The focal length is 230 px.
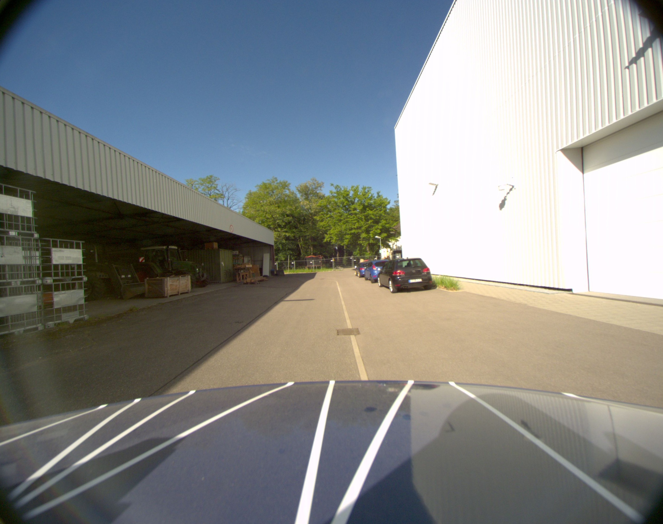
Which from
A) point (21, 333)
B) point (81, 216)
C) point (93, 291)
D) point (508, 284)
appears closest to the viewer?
point (21, 333)

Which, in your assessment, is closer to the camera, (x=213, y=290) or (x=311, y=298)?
(x=311, y=298)

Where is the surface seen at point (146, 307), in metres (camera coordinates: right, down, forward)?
(-7.66, 1.76, 9.59)

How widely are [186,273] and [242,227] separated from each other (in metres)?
6.06

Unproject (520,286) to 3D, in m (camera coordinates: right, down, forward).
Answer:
(7.11, 0.82, 8.81)

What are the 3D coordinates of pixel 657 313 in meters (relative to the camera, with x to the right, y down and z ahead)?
(7.13, 1.08, 5.11)

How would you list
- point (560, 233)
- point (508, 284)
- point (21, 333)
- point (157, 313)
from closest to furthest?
point (21, 333) → point (560, 233) → point (157, 313) → point (508, 284)

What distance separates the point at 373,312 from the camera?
750 centimetres

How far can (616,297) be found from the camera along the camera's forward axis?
6375 mm

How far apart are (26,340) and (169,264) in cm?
998

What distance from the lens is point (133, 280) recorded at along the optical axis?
41.2 ft

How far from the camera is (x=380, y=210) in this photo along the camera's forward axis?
40489 millimetres

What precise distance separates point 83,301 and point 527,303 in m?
13.0

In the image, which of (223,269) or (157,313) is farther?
(223,269)

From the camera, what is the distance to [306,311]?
801cm

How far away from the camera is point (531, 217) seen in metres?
8.18

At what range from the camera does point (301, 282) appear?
60.5 ft

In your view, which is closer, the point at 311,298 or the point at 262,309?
the point at 262,309

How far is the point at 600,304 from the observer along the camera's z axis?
6203mm

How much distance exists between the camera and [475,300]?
772 cm

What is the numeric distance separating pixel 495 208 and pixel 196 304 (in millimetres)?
13448

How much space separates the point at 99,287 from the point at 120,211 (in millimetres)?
5201

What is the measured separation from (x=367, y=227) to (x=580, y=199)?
36.0 meters
